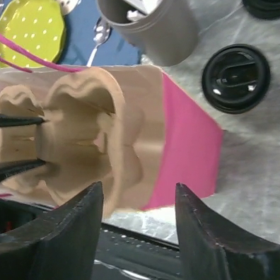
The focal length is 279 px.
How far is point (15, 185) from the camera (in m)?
0.272
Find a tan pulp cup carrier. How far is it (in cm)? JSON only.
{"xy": [85, 136], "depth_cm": 24.4}
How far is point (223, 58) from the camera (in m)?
0.354
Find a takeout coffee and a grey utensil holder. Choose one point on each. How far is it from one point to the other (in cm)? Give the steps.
Takeout coffee: pixel (236, 78), depth ≈ 34.8 cm
Grey utensil holder: pixel (149, 23), depth ≈ 35.3 cm
Difference in the image plane ≈ 13.1 cm
Depth difference = 35.3 − 34.8 = 0.5 cm
Total distance = √(difference in the image plane² + depth difference²) = √(13.1² + 0.5²) = 13.1 cm
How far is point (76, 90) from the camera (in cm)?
20.3
